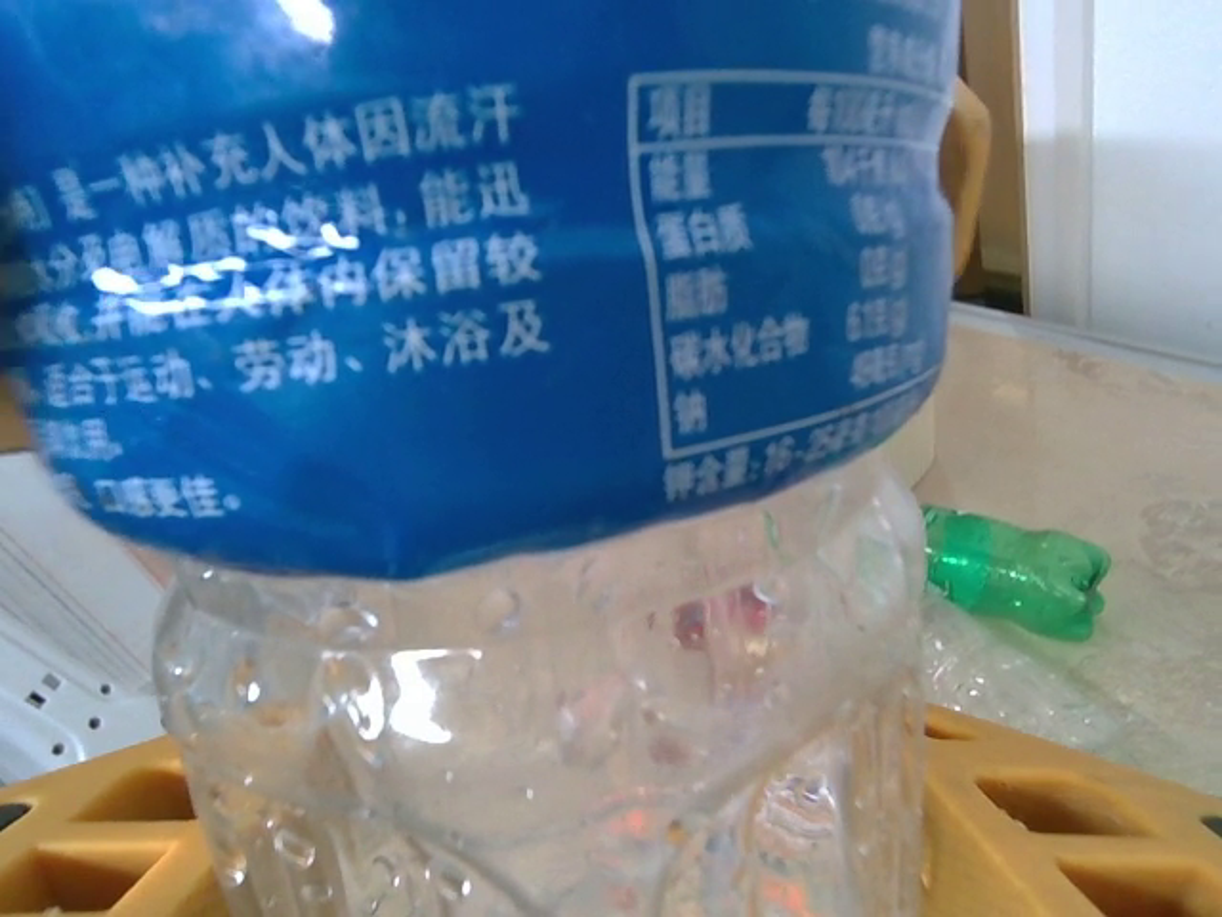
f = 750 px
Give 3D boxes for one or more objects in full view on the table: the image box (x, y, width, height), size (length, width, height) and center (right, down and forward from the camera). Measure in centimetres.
green plastic bottle: [924, 506, 187, 136], [9.6, 4.8, 5.7], [24.0, 7.6, 45.3] cm

